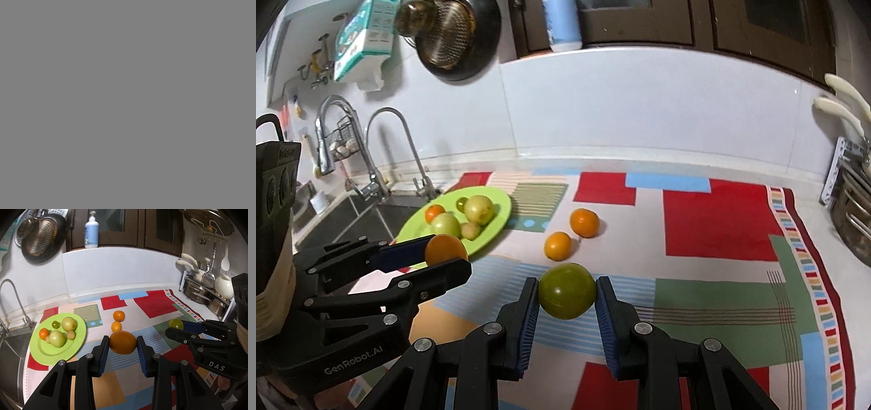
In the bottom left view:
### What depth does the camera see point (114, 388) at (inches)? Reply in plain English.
Relative to the camera, point (114, 388) sits at a depth of 6.1 inches.

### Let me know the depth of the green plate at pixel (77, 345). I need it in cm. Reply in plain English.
The depth of the green plate at pixel (77, 345) is 21.9 centimeters.

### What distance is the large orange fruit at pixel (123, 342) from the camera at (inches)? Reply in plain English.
Looking through the camera, the large orange fruit at pixel (123, 342) is about 4.1 inches away.

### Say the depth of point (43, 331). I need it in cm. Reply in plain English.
The range from the camera to point (43, 331) is 21.8 centimeters.

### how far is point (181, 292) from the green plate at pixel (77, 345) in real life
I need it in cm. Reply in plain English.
A string stretched from the green plate at pixel (77, 345) to point (181, 292) would measure 71.1 centimeters.

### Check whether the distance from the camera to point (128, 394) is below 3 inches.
No

